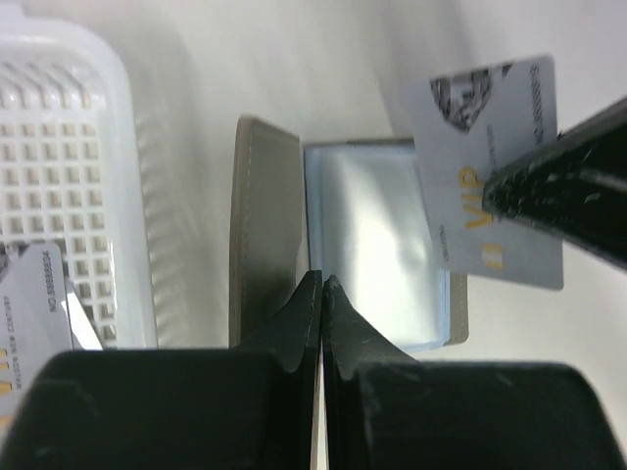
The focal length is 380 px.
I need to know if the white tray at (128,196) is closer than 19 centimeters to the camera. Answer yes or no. Yes.
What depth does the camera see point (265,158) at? Roughly 13.2 centimeters.
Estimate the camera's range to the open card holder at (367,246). Roughly 16.8 centimeters.
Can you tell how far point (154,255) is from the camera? Roughly 16.7 centimeters.
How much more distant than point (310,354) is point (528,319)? Roughly 13.1 centimeters.
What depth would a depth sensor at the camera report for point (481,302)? Roughly 20.0 centimeters.
